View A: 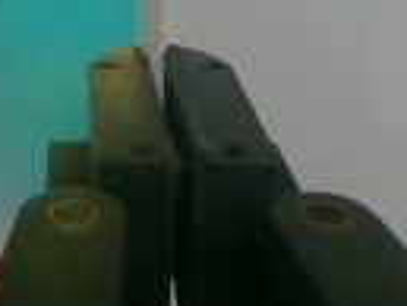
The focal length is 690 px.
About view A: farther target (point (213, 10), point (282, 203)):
point (213, 10)
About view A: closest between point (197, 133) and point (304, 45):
point (197, 133)
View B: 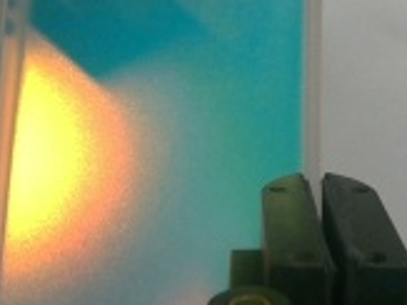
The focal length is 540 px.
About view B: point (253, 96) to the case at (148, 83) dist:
0.022 m
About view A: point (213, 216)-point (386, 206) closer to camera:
point (213, 216)
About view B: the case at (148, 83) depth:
0.117 m
